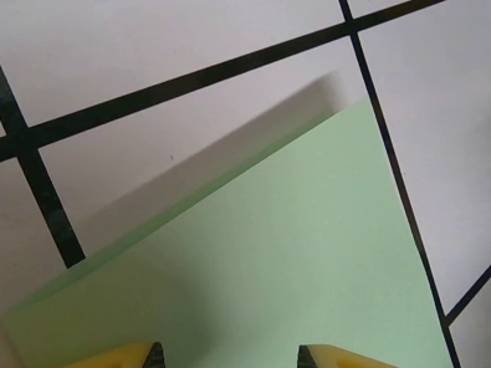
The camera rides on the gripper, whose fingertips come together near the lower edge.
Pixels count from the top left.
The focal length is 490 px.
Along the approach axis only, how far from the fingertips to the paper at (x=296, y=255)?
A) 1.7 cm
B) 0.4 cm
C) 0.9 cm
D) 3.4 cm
D) 3.4 cm
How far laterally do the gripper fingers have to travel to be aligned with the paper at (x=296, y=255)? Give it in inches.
Right 0.7 in.
